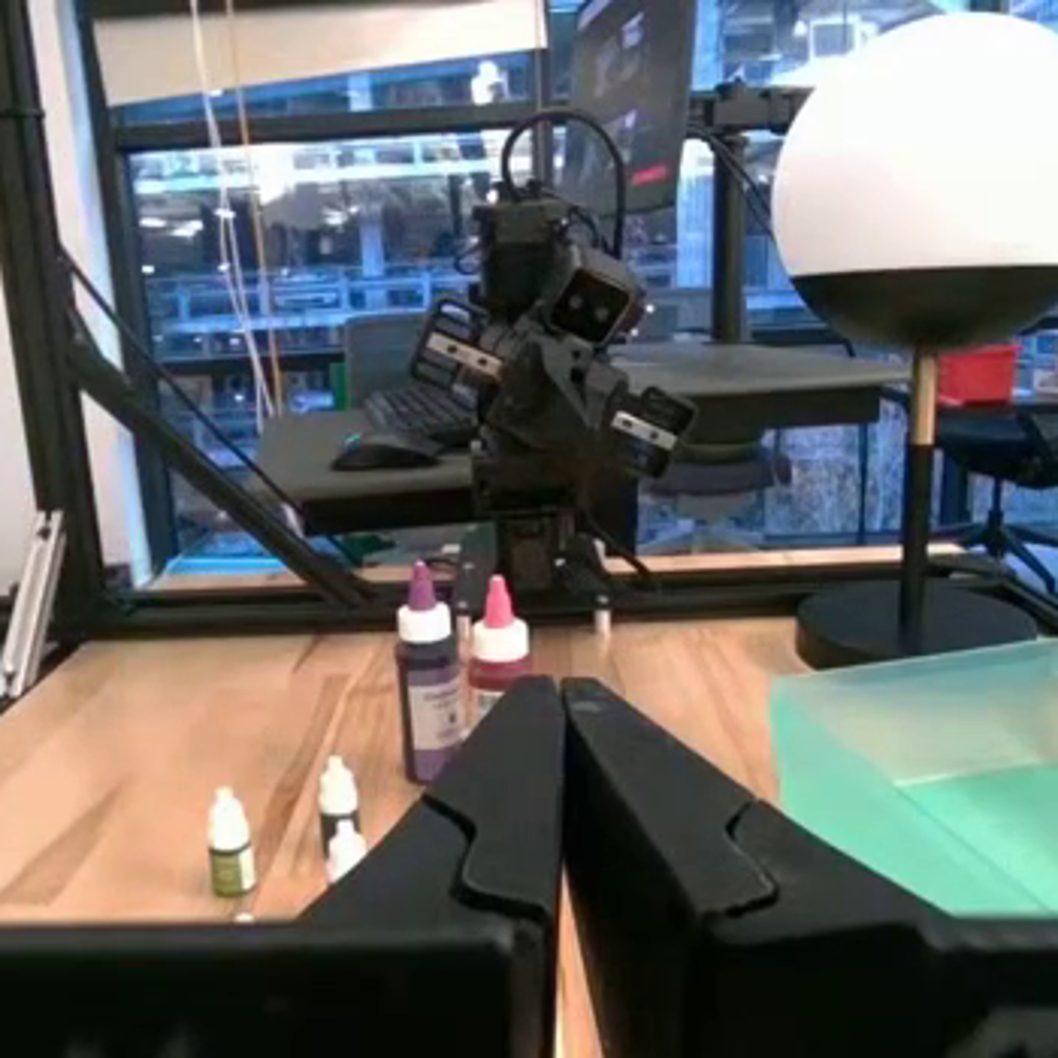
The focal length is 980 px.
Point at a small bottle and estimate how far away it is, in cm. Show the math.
Pixel: (231, 847)
Endpoints: (222, 787), (236, 895)
Span in pixels = √((236 - 222)² + (895 - 787)²) = 109 px
Physical span ≈ 4.7 cm
Depth = focal length · physical span / span in pixels = 980 · 4.7 / 109 = 42.3 cm
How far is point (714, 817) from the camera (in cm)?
7.1
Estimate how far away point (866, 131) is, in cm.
56.8
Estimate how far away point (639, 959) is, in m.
0.072
